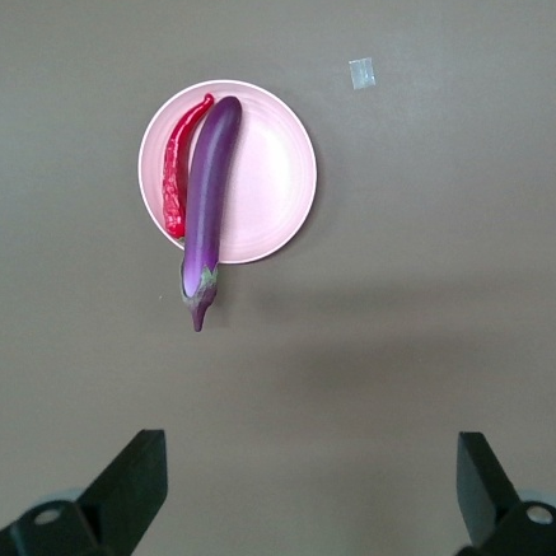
Question: From the gripper's perspective, how far above or below its aim is the pink plate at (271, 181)? I need it in centimetres.
Answer: up by 11.1

Question: how far the purple eggplant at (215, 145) from gripper fingers
I need it in centimetres. Leave out the unit.
Answer: 41.2

Question: Is the gap between the fingertips and the red chili pepper smaller than 90 cm? True or false?
Answer: True.

Question: how much further does the gripper need to advance to be level with the pink plate
I need it in centimetres. Leave out the unit.
Answer: 40.0

Question: To center the gripper on the pink plate, go left or right?
Answer: left

